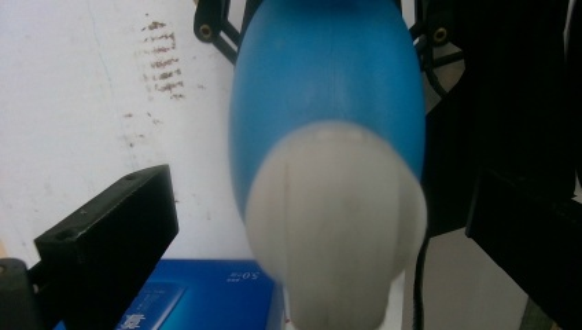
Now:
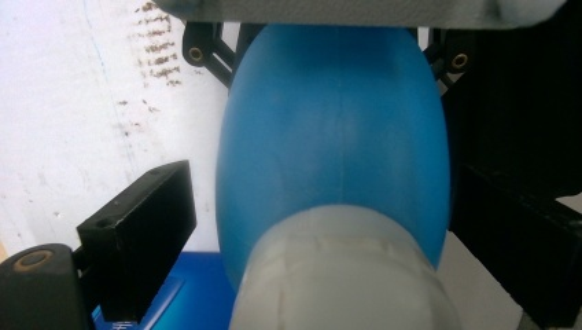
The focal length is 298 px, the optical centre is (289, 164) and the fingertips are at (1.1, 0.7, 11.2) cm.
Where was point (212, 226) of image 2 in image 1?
[213, 233]
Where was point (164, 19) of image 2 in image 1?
[168, 37]
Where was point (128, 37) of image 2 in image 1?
[134, 54]
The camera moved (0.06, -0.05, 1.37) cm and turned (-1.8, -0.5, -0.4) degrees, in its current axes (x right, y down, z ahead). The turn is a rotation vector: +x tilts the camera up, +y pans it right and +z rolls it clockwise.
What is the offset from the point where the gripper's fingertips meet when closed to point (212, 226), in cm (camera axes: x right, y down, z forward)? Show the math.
Match in image 1: (213, 233)
Lens distortion: small
Corrected for the turn = (213, 233) rotated by (1.8, 0.5, 0.4) degrees = (216, 223)
Parallax in x = 216 - 212 = 4 px, too small to triangulate
Estimated depth ~ 33.5 cm
Right of the camera ~ -8.8 cm
Down from the camera ~ 6.9 cm
From the fingertips = (right, down, depth) - fingertips = (-8.8, 6.9, 33.5) - (1.1, 0.7, 11.2) = (-9.9, 6.2, 22.3) cm
Would the fingertips close on that exact spot? no
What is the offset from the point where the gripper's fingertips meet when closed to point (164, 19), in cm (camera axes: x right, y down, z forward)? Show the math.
Match in image 1: (168, 37)
Lens distortion: small
Corrected for the turn = (168, 37) rotated by (1.8, 0.5, 0.4) degrees = (170, 25)
Parallax in x = 170 - 164 = 6 px, too small to triangulate
Estimated depth ~ 26.4 cm
Right of the camera = (x - centre x) * depth / focal length = (164 - 289) * 26.4 / 298 = -11.1 cm
Down from the camera = (y - centre y) * depth / focal length = (19 - 164) * 26.4 / 298 = -12.8 cm
From the fingertips = (right, down, depth) - fingertips = (-11.1, -12.8, 26.4) - (1.1, 0.7, 11.2) = (-12.2, -13.5, 15.2) cm
Would the fingertips close on that exact spot? no
